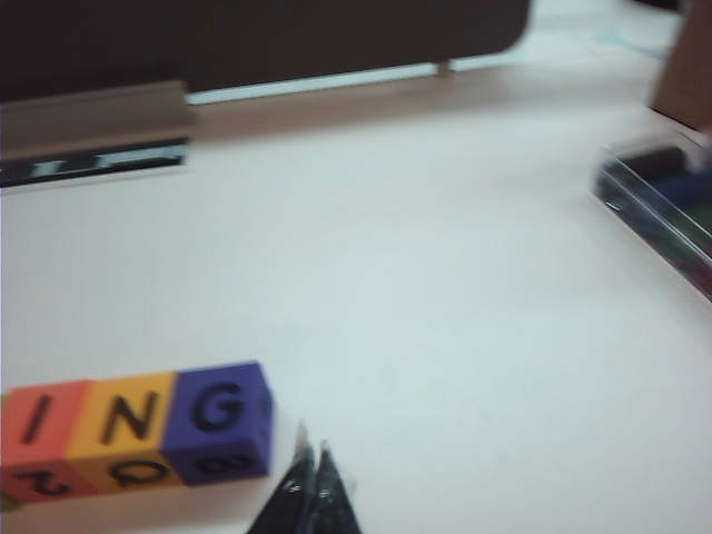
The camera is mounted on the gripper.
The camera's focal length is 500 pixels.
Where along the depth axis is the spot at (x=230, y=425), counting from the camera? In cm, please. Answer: 28 cm.
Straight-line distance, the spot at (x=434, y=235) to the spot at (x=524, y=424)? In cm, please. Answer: Straight line: 19 cm.
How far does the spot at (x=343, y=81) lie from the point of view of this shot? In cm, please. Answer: Estimated at 68 cm.
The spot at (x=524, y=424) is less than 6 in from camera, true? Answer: No
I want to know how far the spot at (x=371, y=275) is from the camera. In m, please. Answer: About 0.42 m from the camera.
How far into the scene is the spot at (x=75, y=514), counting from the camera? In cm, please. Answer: Somewhere near 30 cm.
